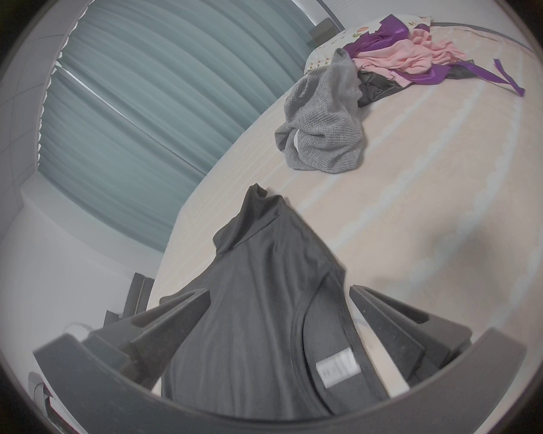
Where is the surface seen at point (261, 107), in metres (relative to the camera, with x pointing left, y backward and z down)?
(0.093, -1.141, -0.937)

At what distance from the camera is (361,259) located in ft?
0.42

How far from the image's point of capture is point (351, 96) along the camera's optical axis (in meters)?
0.17

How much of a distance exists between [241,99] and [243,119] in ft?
0.55

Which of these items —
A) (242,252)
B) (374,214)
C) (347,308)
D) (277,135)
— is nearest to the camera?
(347,308)

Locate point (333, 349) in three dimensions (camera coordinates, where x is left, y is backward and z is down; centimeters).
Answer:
(-5.2, -10.1, 11.4)

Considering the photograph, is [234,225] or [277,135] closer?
[234,225]

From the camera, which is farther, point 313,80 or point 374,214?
point 313,80

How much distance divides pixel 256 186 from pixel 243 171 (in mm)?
261

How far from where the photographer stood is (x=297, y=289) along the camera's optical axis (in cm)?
15.5

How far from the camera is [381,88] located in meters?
0.19

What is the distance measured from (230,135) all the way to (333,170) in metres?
1.34

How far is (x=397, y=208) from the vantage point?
121 millimetres

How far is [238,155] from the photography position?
0.67 m

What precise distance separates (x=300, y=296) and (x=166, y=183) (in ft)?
5.84

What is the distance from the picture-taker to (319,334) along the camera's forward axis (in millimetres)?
116

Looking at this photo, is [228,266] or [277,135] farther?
[277,135]

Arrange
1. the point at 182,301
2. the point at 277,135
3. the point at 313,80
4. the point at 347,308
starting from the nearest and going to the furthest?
the point at 182,301 < the point at 347,308 < the point at 313,80 < the point at 277,135

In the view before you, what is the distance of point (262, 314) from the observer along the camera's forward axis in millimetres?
169

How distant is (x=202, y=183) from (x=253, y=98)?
0.83 metres

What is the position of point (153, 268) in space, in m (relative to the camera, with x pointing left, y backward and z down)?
(1.789, -1.922, 0.785)

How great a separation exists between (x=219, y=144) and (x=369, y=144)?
55.09 inches

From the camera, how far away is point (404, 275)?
9.5 centimetres
